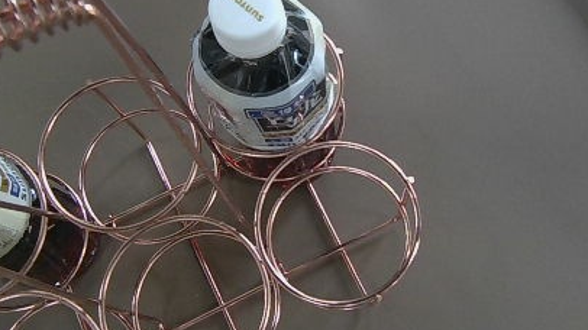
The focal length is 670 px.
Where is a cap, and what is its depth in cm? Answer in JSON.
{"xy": [245, 5], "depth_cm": 26.8}
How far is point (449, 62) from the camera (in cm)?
49.3
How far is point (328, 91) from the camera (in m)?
0.338
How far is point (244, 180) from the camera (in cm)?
47.2
